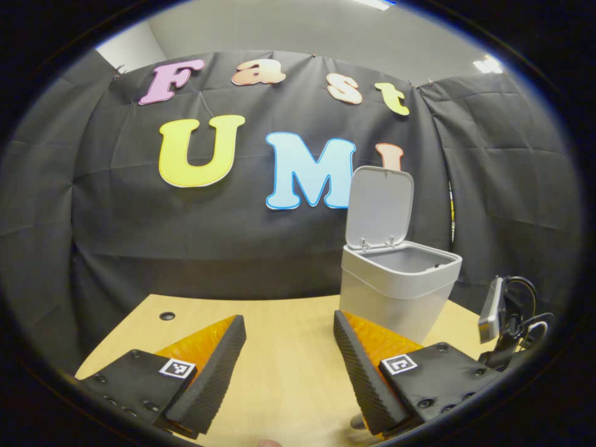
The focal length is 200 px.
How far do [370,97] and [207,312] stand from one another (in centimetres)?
125.5

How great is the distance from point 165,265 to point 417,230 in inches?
43.63

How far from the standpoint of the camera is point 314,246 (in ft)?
2.366

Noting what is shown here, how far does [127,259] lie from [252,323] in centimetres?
56.6

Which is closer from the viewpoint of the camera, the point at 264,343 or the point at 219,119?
the point at 264,343

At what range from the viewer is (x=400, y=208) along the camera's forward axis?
473mm

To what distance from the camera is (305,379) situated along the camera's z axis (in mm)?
292

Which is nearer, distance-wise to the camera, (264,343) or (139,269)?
(264,343)

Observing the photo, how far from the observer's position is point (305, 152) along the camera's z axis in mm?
664

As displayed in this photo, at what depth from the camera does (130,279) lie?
1.844 ft

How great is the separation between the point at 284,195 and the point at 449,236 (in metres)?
1.002

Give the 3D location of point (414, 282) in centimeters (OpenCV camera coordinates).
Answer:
(18.2, 10.0, 25.7)

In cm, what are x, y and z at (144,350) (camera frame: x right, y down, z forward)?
(-37.8, 36.4, 28.1)

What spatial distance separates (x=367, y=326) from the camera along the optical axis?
0.106 m

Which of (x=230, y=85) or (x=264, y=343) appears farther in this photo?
(x=230, y=85)

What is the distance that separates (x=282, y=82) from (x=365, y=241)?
76.8cm

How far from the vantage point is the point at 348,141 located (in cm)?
70.6

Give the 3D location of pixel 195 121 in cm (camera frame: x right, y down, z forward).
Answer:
(-36.8, -43.7, 57.2)

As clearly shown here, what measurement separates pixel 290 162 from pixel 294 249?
13.62 inches

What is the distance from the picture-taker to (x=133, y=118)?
1.613ft

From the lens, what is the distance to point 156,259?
1.928 ft
